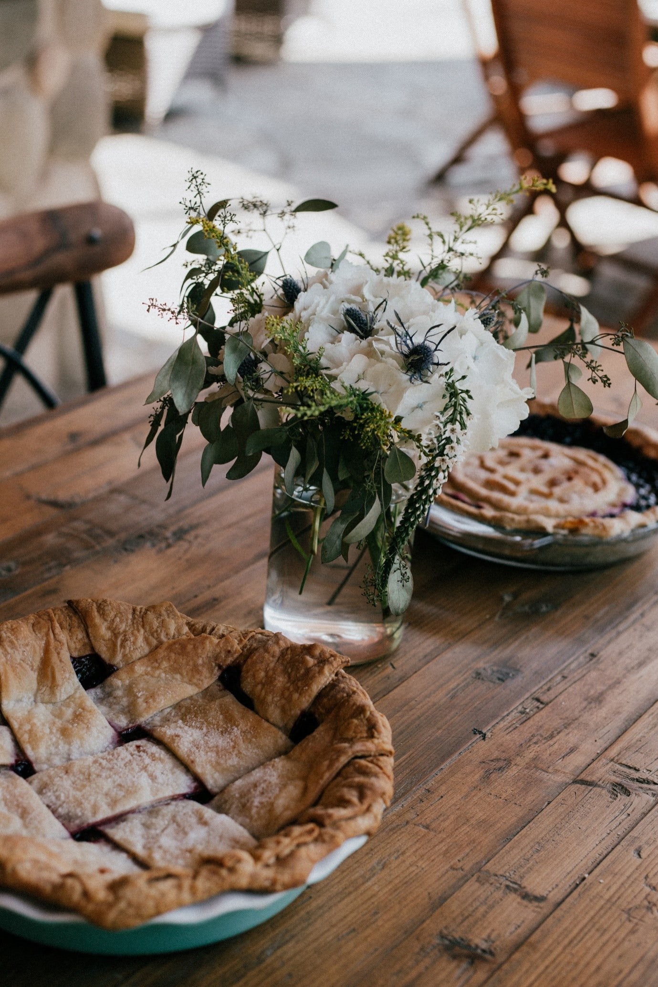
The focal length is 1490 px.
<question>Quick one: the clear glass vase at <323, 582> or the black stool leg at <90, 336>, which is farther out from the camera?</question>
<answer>the black stool leg</answer>
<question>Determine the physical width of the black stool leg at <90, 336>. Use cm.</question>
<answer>2.0 cm</answer>
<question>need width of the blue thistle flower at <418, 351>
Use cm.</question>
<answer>4.0 cm</answer>
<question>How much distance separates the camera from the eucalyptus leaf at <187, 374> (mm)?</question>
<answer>1008 mm</answer>
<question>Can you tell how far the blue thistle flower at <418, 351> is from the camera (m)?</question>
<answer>0.982 m</answer>
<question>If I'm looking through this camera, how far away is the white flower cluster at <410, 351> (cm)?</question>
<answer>98.6 cm</answer>
